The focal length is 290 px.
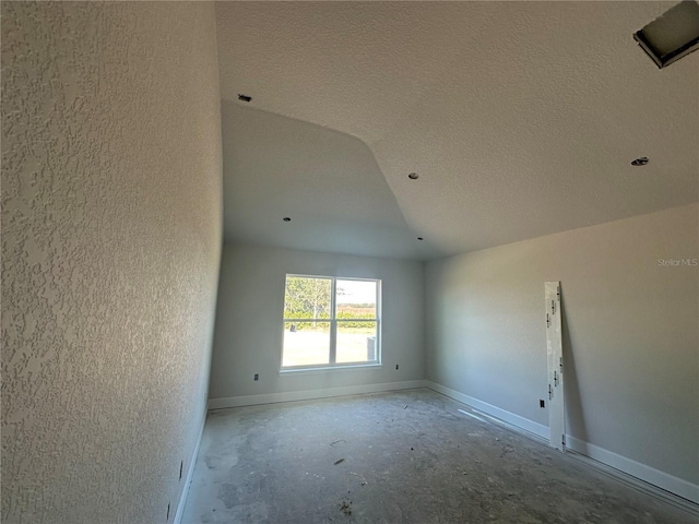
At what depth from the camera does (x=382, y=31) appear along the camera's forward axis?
163 centimetres

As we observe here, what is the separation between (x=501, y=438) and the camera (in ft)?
11.6

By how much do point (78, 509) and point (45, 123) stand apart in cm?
66

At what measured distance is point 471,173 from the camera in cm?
291

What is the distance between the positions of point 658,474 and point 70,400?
423 centimetres

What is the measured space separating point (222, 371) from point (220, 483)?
2.06 meters

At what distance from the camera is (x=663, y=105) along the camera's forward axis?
6.17 feet

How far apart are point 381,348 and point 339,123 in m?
4.22

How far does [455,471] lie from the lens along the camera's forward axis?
280 centimetres

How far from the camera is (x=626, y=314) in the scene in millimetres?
2986

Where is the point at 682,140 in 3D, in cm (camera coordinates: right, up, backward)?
(235, 86, -208)

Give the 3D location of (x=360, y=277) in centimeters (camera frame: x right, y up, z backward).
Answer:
(22, -30, -558)

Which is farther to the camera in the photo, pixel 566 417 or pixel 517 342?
pixel 517 342

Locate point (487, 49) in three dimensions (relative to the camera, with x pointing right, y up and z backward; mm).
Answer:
(820, 1261, -1744)

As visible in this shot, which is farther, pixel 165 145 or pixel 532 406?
pixel 532 406

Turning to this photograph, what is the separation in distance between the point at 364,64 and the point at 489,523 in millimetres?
3299

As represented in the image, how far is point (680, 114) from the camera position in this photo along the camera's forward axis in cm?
191

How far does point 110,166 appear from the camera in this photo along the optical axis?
1.84 feet

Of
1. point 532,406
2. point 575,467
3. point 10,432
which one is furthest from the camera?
point 532,406

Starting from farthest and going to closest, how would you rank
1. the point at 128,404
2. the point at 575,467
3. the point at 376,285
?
1. the point at 376,285
2. the point at 575,467
3. the point at 128,404

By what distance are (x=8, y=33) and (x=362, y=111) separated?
225 centimetres

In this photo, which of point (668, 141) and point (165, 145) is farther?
point (668, 141)

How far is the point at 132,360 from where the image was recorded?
786 mm
